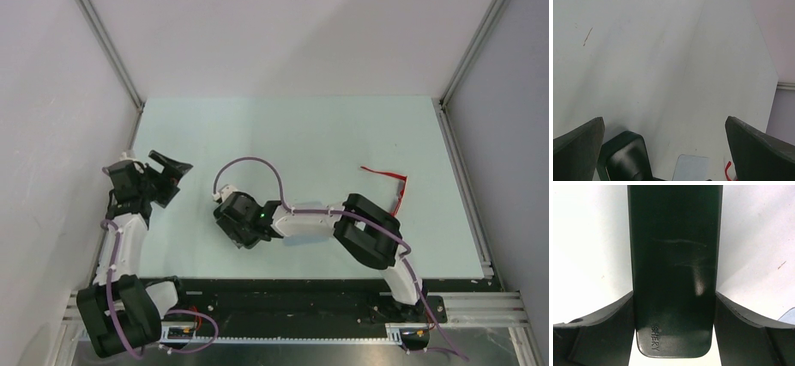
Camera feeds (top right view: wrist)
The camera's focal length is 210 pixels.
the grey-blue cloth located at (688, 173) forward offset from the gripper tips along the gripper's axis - 76 millimeters
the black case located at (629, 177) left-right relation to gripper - left
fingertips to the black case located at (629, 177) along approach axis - 13 millimeters
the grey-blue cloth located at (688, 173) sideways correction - 52 millimeters right
